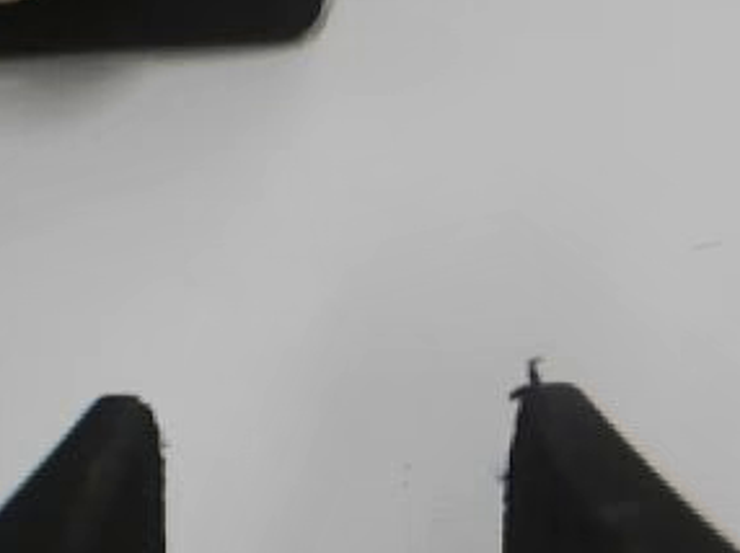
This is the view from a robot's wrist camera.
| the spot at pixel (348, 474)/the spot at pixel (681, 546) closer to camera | the spot at pixel (681, 546) |
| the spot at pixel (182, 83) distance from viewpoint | 386 millimeters |
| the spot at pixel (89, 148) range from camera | 372 millimeters |
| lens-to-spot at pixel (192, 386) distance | 343 millimeters |
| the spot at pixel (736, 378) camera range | 364 millimeters |
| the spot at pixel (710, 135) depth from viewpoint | 402 millimeters |
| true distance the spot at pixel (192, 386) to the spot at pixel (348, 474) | 48 millimeters |
